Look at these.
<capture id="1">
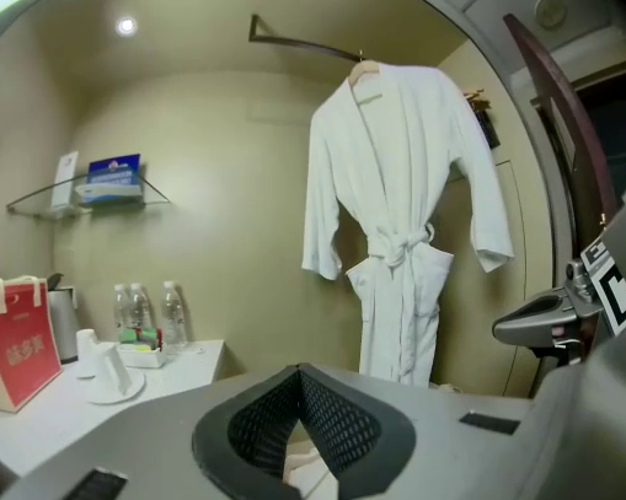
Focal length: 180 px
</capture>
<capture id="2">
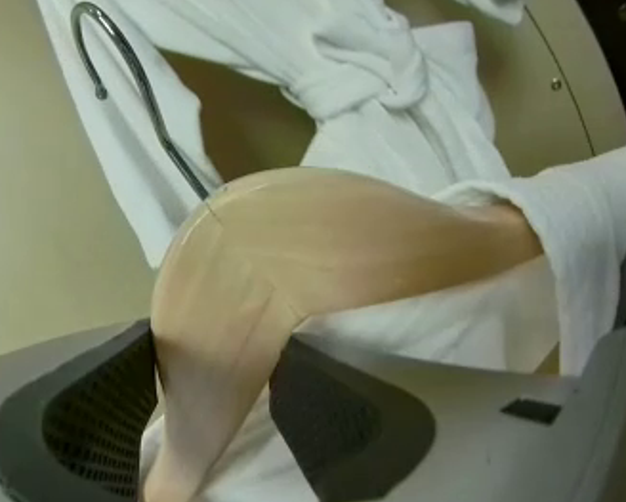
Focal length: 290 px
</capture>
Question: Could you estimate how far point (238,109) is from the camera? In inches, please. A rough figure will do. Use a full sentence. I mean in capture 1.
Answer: Point (238,109) lies at roughly 25 inches from the camera.

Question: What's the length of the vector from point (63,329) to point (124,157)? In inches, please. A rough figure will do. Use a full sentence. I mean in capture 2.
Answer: Point (124,157) lies at a distance from point (63,329) of about 10 inches.

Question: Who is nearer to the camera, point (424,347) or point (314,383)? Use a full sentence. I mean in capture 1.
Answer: Measured from the camera, the closer of point (424,347) and point (314,383) is point (314,383).

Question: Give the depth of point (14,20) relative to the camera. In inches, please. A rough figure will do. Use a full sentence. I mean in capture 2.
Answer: Along the camera's viewing axis, point (14,20) is 8 inches out.

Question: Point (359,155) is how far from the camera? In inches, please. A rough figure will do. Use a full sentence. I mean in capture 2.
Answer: Along the camera's viewing axis, point (359,155) is 12 inches out.

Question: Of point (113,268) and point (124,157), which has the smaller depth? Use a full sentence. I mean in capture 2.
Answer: Between point (113,268) and point (124,157), the one more in the foreground is point (124,157).

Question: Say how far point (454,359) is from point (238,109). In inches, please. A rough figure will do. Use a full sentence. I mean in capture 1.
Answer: Point (454,359) and point (238,109) sit about 56 inches from each other.

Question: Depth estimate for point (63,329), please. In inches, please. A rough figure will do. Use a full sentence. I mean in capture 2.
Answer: By my estimate, point (63,329) is 11 inches from the camera.

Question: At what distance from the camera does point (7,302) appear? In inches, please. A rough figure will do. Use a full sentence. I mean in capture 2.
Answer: The camera sees point (7,302) at a depth of 9 inches.

